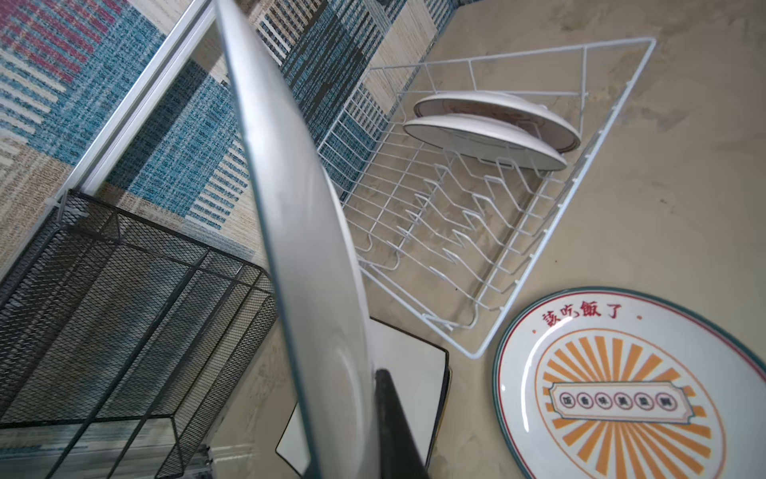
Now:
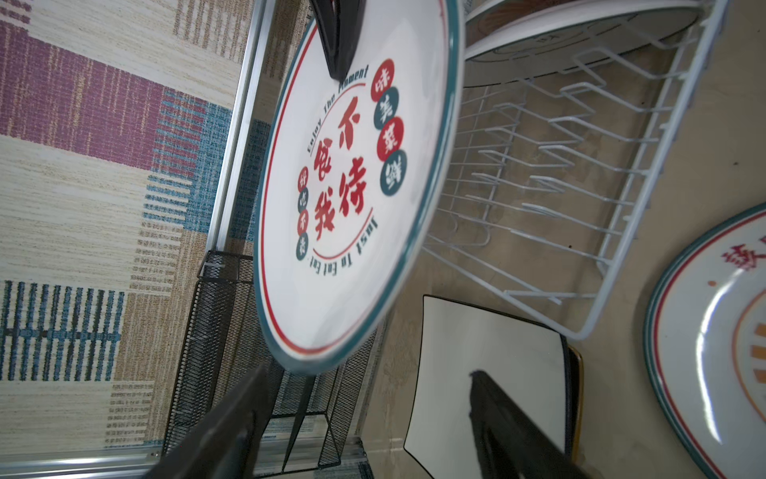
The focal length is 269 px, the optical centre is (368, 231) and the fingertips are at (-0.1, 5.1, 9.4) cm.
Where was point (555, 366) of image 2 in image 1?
[436, 377]
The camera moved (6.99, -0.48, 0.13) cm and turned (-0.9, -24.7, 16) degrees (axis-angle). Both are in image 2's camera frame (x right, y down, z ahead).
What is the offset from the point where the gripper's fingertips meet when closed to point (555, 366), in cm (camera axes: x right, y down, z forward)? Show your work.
Match in image 1: (436, 377)
Lens distortion: small
Corrected for the turn = (436, 377) rotated by (0.9, 24.7, -16) degrees = (636, 362)
Disparity in x = 636 − 555 = 81 px
Pixels from centre = 636 − 368 = 268 px
Depth = (focal length × move right − pixels from centre × move ahead) ÷ disparity = (269 × 6.99 − 268 × 0.13) ÷ 81 = (1880.31 − 34.84) ÷ 81 = 1845.47 ÷ 81 = 22.8 cm
Right of the camera ≈ 16.1 cm
Down from the camera ≈ 10.8 cm
From the fingertips = (right, down, depth) − fingertips = (16.1, 10.8, 22.8) − (-0.1, 5.1, 9.4) = (16.2, 5.7, 13.4) cm
Is that point where the fingertips would close? no
